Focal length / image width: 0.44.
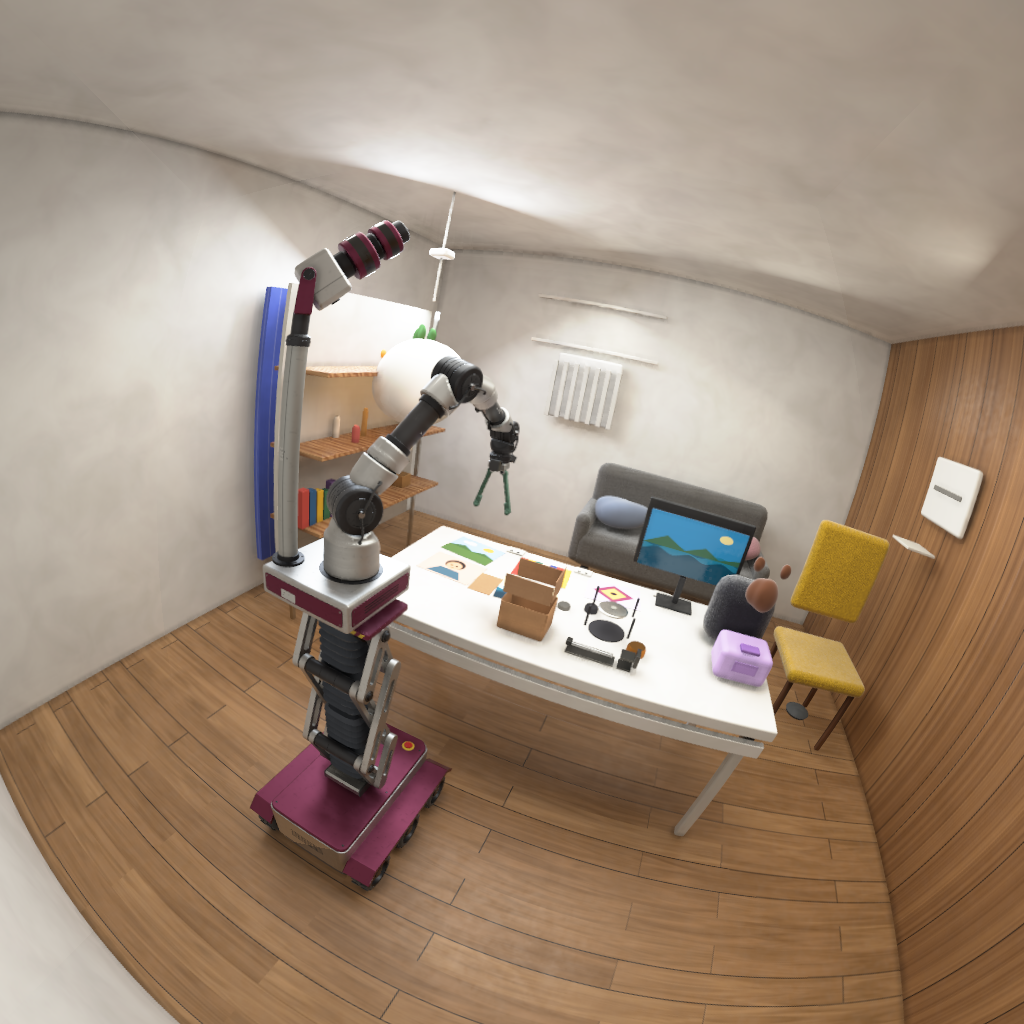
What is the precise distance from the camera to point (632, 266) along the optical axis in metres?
3.25

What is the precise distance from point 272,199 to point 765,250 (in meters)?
2.81

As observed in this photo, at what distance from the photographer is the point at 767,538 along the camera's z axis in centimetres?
347.8

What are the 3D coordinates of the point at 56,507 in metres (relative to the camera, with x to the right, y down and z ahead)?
(-2.044, -0.020, 1.288)

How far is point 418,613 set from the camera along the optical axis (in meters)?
1.62

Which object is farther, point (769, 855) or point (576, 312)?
point (576, 312)

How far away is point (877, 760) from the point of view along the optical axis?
1686 millimetres

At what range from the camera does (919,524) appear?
6.615 feet

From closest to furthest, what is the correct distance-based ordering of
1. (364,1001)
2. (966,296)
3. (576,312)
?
(364,1001) < (966,296) < (576,312)

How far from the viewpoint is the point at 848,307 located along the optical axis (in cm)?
231.7

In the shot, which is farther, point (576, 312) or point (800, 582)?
point (576, 312)

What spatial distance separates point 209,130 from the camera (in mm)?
1158

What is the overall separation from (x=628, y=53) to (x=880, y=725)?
10.731 feet

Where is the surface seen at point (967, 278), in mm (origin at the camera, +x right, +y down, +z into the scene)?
(2029, -1040, 1066)

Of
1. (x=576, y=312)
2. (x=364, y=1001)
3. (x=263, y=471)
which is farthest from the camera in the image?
(x=576, y=312)

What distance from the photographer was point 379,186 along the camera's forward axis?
2.12 m

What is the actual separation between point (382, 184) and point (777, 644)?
11.570ft

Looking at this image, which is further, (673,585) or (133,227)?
(673,585)

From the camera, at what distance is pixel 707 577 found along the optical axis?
6.221 feet

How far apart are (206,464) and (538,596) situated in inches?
78.46

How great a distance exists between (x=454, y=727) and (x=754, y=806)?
5.142ft

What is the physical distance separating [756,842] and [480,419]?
3819 millimetres

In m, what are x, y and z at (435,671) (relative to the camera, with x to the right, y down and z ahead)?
(-0.427, 0.891, 2.392)
